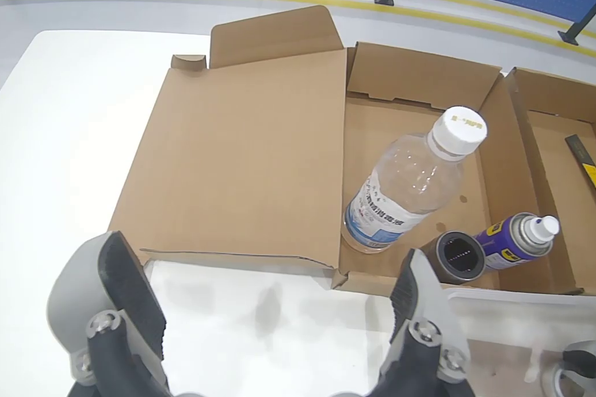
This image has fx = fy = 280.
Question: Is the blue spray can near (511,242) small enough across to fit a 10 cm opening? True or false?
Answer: True.

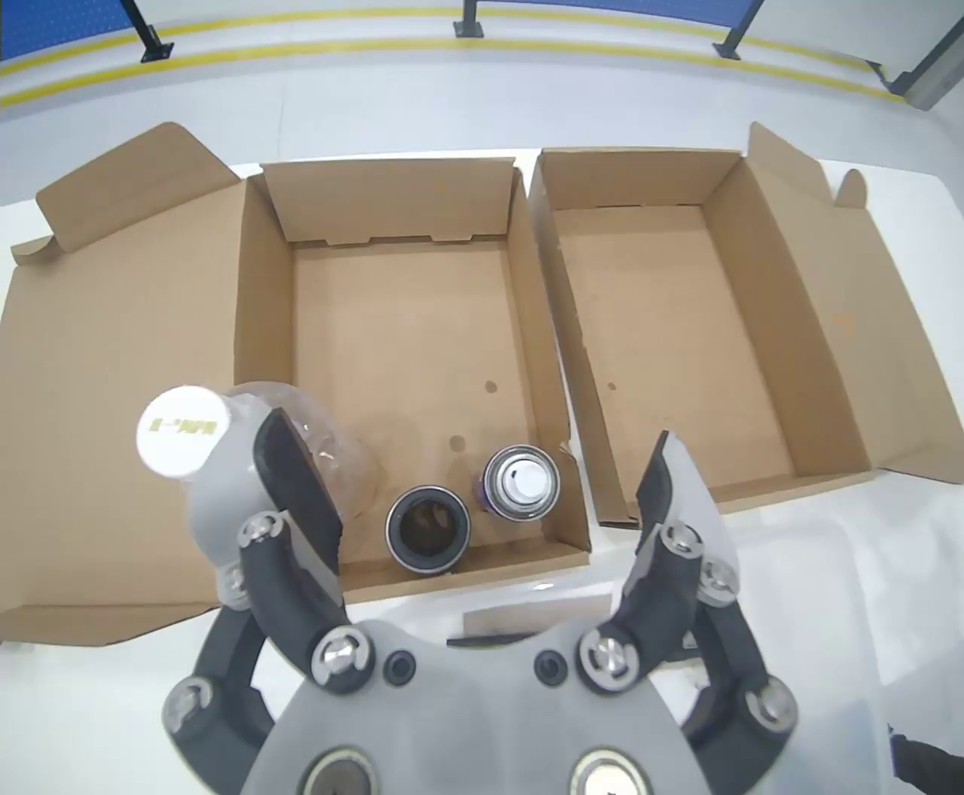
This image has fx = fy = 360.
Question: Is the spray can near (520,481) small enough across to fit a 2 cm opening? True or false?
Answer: False.

